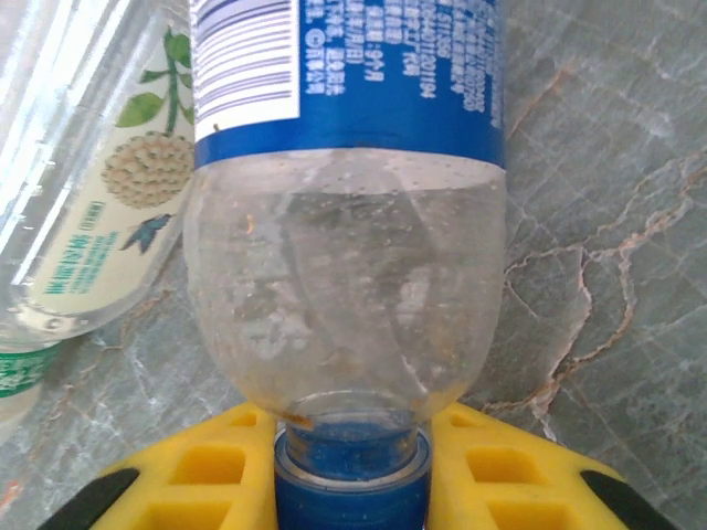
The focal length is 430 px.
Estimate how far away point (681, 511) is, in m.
0.091
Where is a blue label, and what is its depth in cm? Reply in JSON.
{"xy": [387, 83], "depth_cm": 6.0}
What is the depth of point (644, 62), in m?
0.094
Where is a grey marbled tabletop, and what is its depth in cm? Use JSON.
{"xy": [619, 221], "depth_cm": 9.6}
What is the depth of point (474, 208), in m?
0.069
